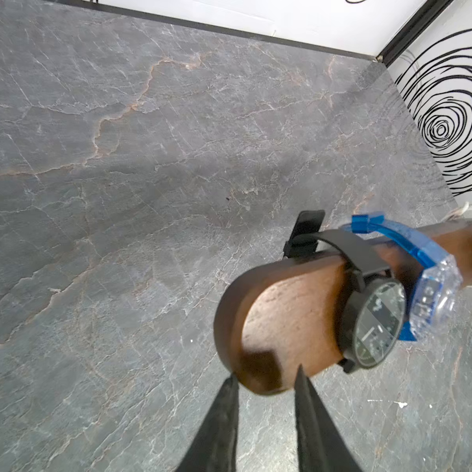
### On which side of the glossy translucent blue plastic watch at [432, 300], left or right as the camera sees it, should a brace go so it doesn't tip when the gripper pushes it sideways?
right

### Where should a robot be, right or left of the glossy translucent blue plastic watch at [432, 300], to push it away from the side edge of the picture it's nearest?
right

